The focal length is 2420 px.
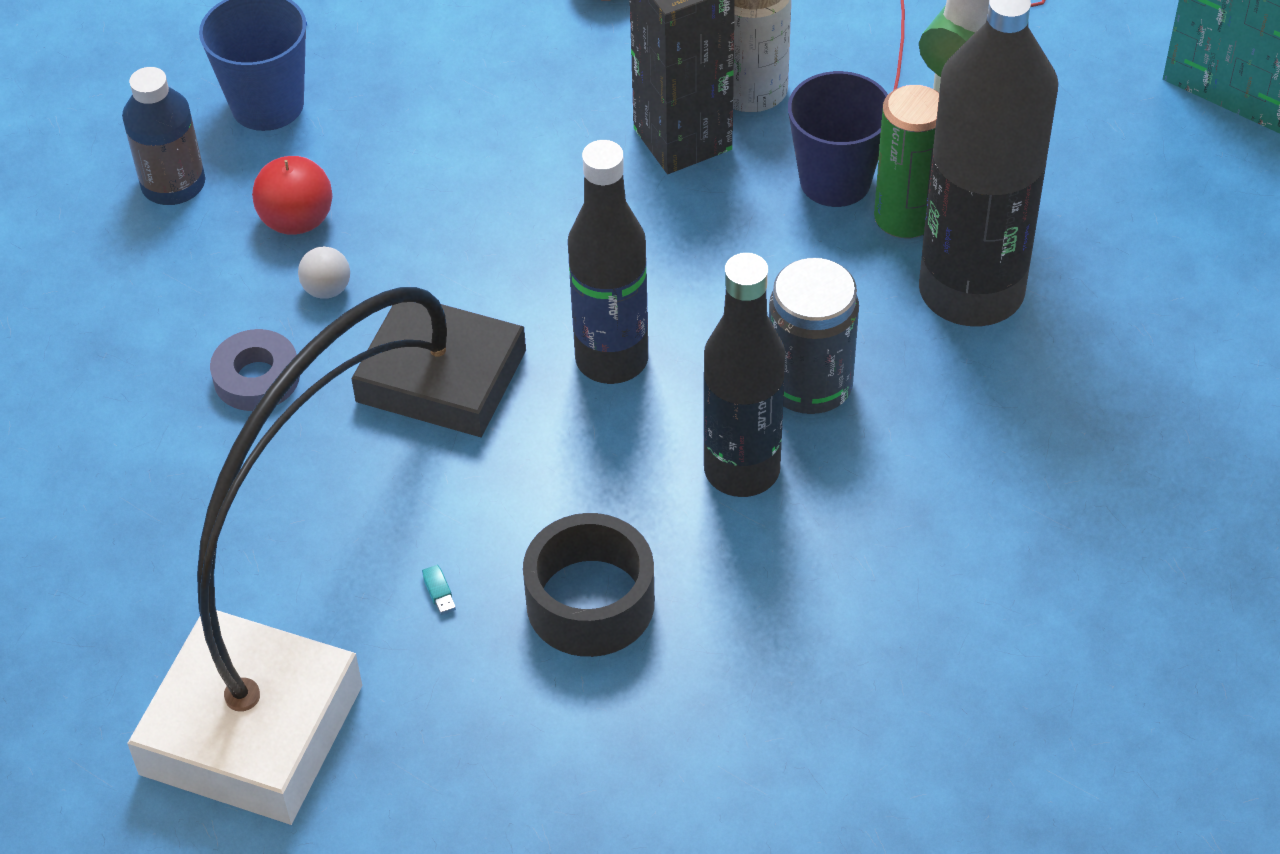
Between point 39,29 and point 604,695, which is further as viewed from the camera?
point 39,29

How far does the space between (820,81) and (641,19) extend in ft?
0.533

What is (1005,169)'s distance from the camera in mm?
1831

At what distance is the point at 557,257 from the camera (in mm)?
2030

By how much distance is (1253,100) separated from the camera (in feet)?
6.873

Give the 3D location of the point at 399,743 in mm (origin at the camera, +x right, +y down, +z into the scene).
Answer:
(-173, 228, 1743)

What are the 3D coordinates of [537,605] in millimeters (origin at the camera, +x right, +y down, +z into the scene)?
(-75, 130, 1763)

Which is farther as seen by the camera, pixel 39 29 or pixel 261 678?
pixel 39 29

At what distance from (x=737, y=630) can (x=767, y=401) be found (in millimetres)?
172

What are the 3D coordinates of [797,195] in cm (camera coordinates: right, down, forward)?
(13.5, -19.8, 206.9)

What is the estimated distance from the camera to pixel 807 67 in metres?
2.165

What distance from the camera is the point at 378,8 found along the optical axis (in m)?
2.224

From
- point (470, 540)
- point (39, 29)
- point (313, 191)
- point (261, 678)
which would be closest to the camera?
point (261, 678)

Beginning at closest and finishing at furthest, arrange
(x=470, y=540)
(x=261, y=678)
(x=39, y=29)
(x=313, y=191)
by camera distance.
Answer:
(x=261, y=678)
(x=470, y=540)
(x=313, y=191)
(x=39, y=29)

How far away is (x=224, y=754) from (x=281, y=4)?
72.8cm

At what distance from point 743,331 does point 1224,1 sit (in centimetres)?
59.3

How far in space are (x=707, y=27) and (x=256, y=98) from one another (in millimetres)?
405

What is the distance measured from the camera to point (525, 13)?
7.271ft

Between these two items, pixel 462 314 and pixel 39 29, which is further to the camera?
pixel 39 29

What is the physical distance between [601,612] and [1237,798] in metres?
0.468

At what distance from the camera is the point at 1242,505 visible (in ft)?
6.097

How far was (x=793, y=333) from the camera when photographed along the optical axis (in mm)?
1845

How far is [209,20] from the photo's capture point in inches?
82.28
